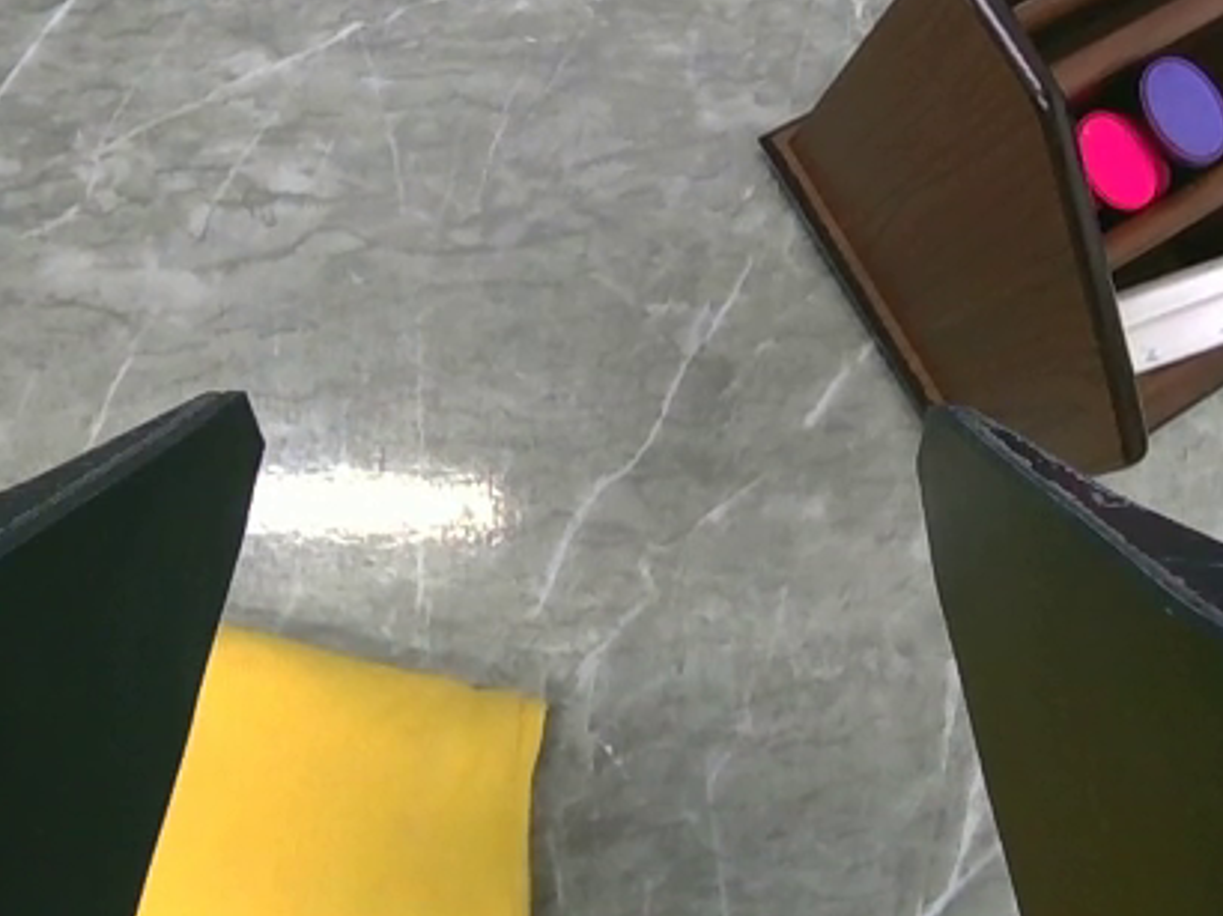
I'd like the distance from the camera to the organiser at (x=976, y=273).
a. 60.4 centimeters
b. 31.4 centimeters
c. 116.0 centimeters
b
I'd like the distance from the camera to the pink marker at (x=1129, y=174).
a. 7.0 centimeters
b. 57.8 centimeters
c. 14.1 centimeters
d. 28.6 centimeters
d
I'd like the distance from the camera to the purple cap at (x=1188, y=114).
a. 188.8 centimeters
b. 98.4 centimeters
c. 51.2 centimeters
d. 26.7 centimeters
d
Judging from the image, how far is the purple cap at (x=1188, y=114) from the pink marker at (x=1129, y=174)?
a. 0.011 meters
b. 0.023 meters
b
